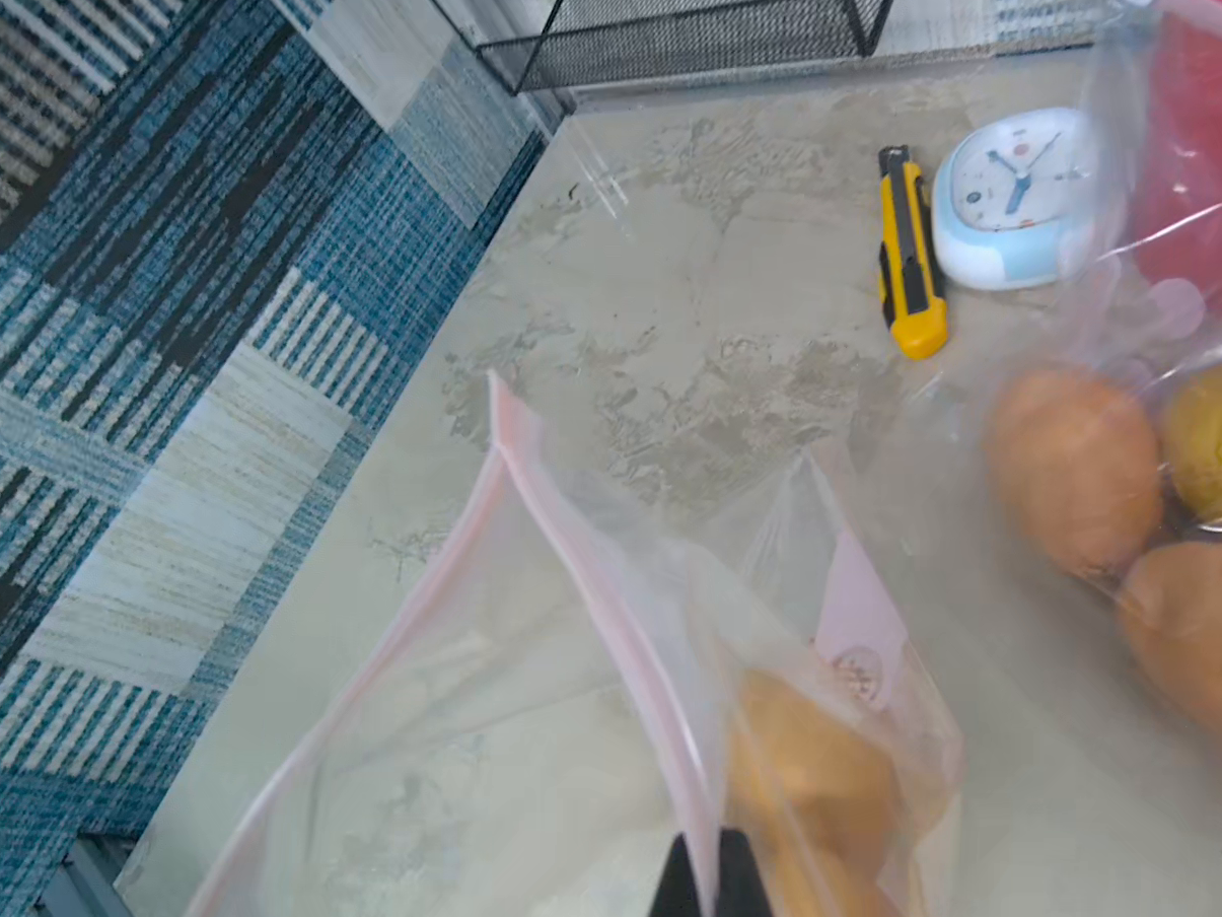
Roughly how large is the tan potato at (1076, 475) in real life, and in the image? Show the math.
True span ~ 8.6 cm
Edges: (1059, 369), (1092, 575)
Span in pixels = sqrt((1092 - 1059)**2 + (575 - 369)**2) = 209 px
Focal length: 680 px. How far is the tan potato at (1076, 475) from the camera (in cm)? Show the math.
Distance = focal length * true span / span in pixels = 680 * 8.6 / 209 = 28.0 cm
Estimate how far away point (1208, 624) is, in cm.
23.2
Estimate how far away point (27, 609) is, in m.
0.472
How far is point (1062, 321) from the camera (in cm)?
36.8
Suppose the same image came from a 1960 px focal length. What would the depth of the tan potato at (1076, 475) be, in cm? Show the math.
Distance = focal length * true span / span in pixels = 1960 * 8.6 / 209 = 80.7 cm
